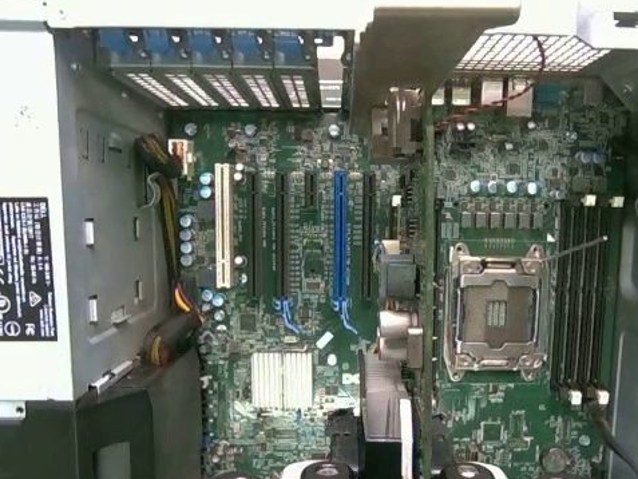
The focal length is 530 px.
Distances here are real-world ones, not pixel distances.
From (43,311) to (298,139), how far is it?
0.203 m

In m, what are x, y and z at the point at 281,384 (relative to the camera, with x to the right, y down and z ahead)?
(-0.027, 0.106, 0.382)

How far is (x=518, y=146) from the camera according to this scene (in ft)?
1.226

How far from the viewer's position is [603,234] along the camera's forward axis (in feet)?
1.220

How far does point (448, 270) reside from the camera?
1.237ft

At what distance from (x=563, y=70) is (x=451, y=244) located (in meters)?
0.134

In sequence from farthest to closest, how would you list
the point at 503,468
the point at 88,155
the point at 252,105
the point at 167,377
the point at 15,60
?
the point at 503,468
the point at 252,105
the point at 167,377
the point at 88,155
the point at 15,60

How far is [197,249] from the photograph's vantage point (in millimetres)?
382

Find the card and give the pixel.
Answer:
(412,352)

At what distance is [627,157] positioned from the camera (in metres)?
0.368

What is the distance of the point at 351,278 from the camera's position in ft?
1.244

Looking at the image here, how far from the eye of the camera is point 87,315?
0.262 meters

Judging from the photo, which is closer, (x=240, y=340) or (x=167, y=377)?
(x=167, y=377)

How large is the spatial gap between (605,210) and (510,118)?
0.096 metres

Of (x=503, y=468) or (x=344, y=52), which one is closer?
(x=344, y=52)

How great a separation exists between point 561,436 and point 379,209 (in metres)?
0.223

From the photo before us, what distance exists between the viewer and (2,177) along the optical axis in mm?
240

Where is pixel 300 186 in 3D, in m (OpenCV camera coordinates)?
(-0.013, -0.037, 0.380)
